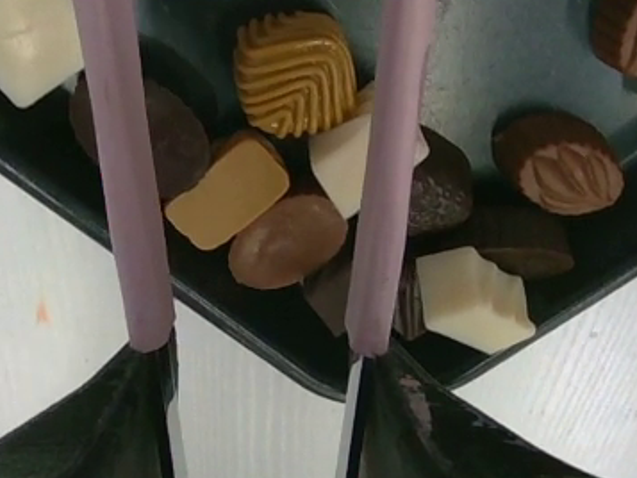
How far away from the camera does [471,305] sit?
7.97 inches

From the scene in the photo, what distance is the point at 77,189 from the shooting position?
0.182m

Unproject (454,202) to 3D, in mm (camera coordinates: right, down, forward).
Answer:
(35, -10, 207)

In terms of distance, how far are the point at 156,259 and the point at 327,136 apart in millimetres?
80

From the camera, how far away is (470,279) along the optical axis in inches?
8.06

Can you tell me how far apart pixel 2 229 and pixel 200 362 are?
78 mm

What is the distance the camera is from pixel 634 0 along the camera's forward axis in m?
0.183

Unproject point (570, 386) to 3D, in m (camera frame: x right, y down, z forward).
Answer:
(0.090, 0.053, 0.283)

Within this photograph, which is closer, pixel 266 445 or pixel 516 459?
pixel 516 459

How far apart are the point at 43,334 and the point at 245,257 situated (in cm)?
7.7

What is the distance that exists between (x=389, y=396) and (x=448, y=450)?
0.017 m

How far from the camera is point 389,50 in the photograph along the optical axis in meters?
0.101

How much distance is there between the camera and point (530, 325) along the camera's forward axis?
221mm

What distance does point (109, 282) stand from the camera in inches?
8.98

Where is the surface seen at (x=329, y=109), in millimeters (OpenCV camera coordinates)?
(2, -31, 183)

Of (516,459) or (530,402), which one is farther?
(530,402)

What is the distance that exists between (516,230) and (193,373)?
0.114 meters

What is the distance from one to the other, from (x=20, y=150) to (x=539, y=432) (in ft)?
0.714

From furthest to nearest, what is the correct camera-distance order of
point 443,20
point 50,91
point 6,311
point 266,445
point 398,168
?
point 266,445, point 6,311, point 443,20, point 50,91, point 398,168

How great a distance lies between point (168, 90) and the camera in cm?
19.2

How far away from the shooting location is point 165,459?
12.1 centimetres

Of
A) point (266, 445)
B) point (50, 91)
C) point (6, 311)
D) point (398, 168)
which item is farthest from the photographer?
point (266, 445)

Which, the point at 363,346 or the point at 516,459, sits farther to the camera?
the point at 363,346
